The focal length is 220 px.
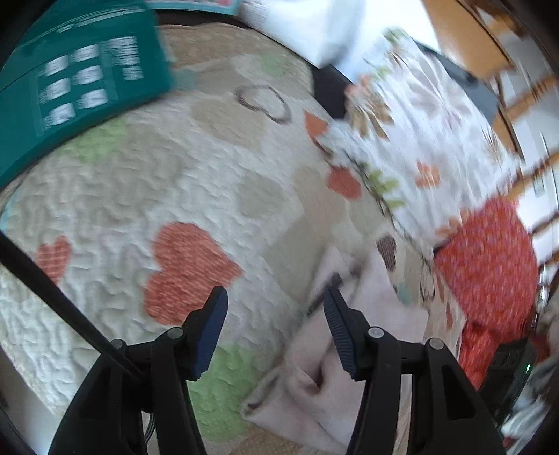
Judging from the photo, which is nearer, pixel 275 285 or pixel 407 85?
pixel 275 285

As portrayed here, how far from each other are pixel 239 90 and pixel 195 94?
9.0 cm

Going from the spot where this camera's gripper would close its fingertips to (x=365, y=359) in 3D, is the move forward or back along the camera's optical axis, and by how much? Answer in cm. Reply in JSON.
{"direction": "back", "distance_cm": 6.7}

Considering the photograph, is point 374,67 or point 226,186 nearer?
point 226,186

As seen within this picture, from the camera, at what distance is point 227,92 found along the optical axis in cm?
28.2

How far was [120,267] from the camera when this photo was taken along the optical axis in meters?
0.14

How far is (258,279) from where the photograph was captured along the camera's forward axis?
0.20 metres

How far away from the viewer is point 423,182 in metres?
0.36

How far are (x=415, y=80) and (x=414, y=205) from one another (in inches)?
11.37

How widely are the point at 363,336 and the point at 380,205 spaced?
15.75 inches

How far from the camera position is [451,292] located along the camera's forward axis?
52.0cm

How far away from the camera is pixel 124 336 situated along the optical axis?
119mm

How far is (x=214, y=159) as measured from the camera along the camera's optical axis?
228mm

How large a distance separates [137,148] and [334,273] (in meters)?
0.27

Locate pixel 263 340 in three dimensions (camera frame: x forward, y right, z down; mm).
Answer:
(185, -12, 99)

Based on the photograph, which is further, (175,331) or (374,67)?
(374,67)

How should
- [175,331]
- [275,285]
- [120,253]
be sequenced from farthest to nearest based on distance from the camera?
[275,285] > [120,253] > [175,331]

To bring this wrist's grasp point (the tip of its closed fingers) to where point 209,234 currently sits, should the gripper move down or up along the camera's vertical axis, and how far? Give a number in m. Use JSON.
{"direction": "up", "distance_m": 0.035}

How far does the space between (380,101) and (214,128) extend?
35.1 cm

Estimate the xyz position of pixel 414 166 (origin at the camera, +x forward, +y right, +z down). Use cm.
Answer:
(36.1, 28.4, -14.0)

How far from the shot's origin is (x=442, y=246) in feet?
1.74

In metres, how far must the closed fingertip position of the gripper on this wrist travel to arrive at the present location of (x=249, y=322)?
0.07

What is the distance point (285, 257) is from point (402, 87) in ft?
1.44

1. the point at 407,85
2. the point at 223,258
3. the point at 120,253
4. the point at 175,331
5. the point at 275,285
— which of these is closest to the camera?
the point at 175,331

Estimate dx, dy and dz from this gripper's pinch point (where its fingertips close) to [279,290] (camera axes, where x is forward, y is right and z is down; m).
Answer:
(0.088, 0.003, 0.023)

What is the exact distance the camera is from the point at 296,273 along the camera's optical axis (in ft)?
0.79

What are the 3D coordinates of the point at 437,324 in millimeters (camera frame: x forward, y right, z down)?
(395, 407, 226)
